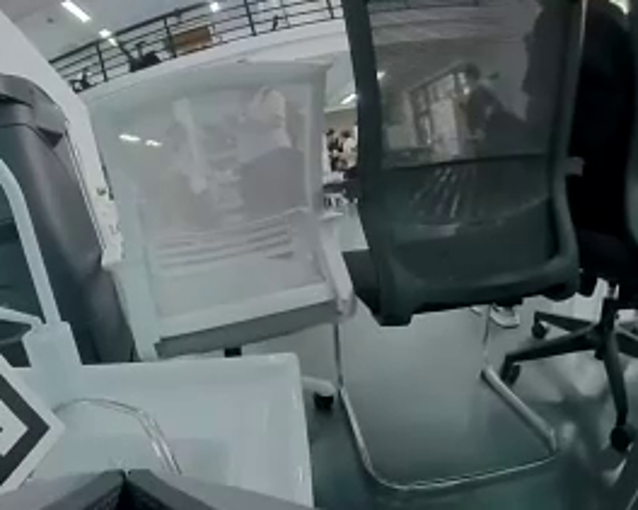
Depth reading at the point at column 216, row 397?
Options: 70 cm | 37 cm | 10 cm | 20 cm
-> 37 cm
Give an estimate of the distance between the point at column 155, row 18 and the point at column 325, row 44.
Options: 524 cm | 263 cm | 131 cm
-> 263 cm
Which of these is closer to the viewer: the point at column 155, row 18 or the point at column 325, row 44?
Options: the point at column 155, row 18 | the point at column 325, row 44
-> the point at column 155, row 18
